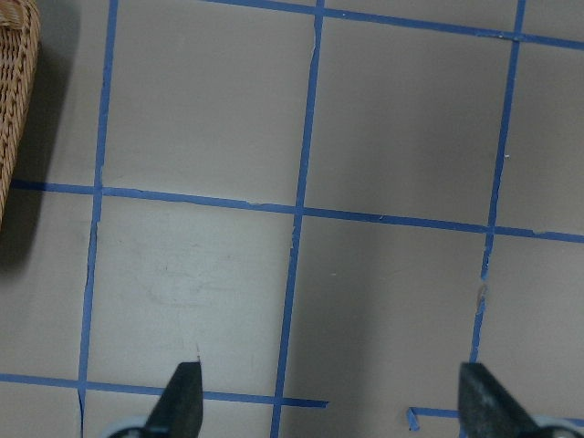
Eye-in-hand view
point [407, 354] distance to camera: 53.4 cm
est. distance point [354, 151] to point [407, 354]: 26.4 cm
camera-to-point [75, 245] distance: 50.7 cm
